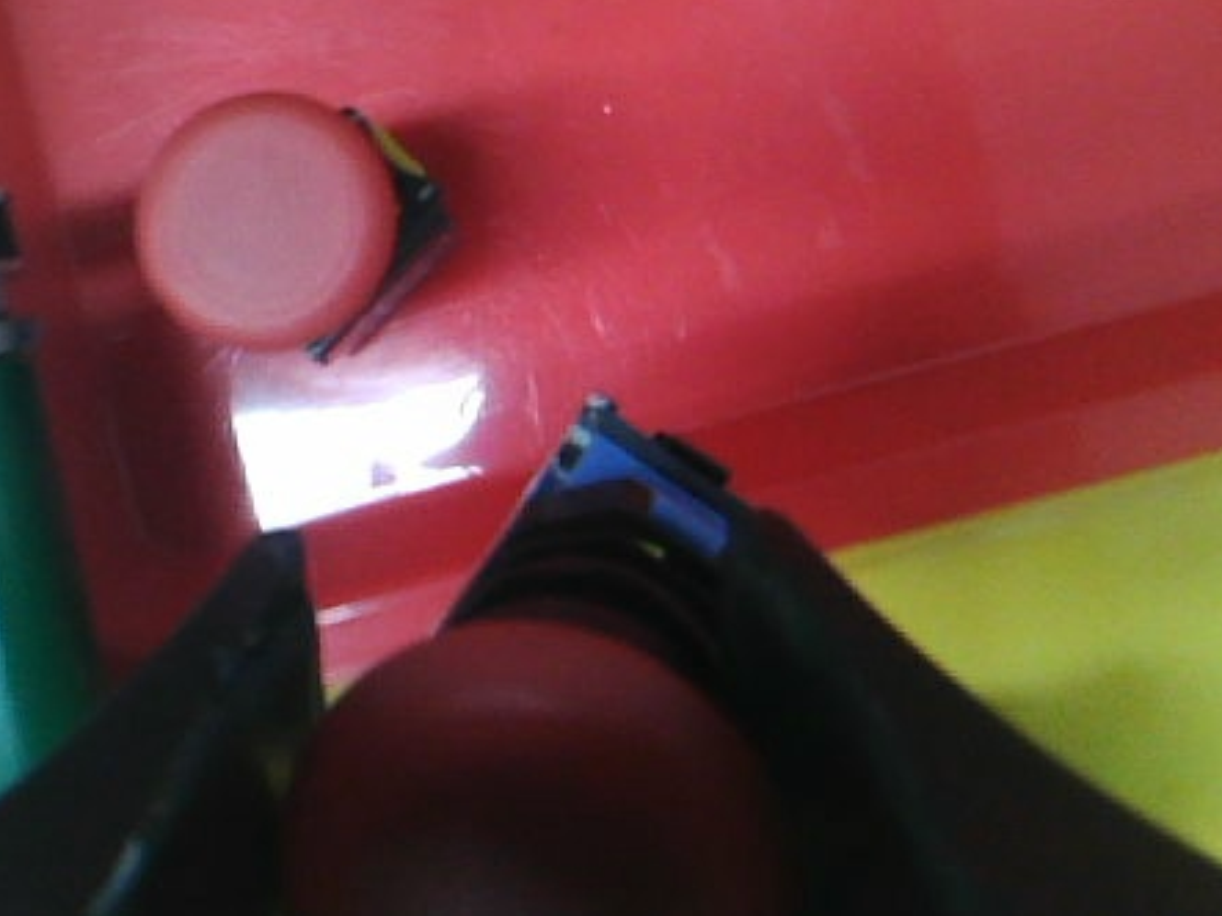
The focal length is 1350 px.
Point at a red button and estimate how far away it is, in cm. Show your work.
Pixel: (268, 211)
Edges: (136, 220), (395, 220)
Size in pixels = 395 - 136 = 259 px
True size ≈ 3.8 cm
Distance = focal length × true size / size in pixels = 1350 × 3.8 / 259 = 19.8 cm
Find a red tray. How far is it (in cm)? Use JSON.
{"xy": [875, 23], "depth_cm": 27.0}
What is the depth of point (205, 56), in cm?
27.7
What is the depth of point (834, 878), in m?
0.084
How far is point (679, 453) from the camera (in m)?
0.142
